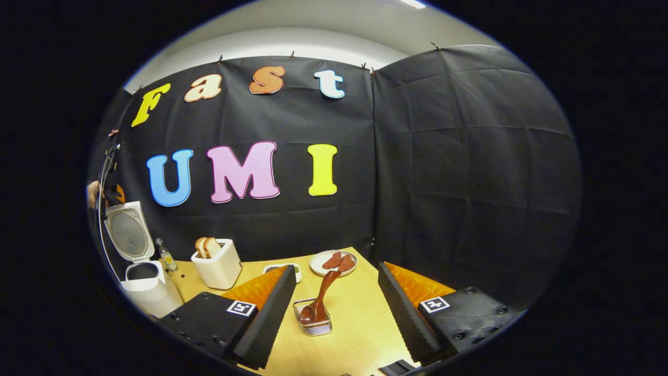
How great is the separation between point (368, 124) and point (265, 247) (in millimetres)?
1028

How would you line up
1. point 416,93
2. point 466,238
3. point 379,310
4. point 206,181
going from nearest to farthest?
point 379,310
point 466,238
point 206,181
point 416,93

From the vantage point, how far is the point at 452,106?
557 millimetres

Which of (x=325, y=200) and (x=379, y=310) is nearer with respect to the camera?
(x=379, y=310)

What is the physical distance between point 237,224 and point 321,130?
70.9 cm

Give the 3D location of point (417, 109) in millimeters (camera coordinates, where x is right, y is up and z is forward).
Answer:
(452, 514, 729)

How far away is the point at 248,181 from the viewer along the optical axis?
2.358ft

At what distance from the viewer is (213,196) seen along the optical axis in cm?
65.1

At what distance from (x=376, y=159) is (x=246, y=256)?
39.06 inches

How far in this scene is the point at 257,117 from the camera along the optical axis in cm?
70.0

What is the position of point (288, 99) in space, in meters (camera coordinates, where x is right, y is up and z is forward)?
(-0.254, 0.578, 0.756)

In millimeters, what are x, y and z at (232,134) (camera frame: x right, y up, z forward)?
(-504, 322, 657)

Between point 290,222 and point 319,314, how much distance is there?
585 millimetres

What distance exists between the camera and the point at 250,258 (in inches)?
28.90

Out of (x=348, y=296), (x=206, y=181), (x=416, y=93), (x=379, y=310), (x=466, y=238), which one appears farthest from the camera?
(x=416, y=93)

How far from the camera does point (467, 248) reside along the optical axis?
1.768ft

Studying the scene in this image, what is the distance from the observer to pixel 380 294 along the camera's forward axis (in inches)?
16.35

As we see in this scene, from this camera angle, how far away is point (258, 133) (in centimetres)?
71.4

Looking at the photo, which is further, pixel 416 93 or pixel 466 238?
pixel 416 93

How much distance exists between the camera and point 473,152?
521 millimetres

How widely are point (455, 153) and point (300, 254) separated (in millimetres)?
978

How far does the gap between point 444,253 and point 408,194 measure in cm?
41.0
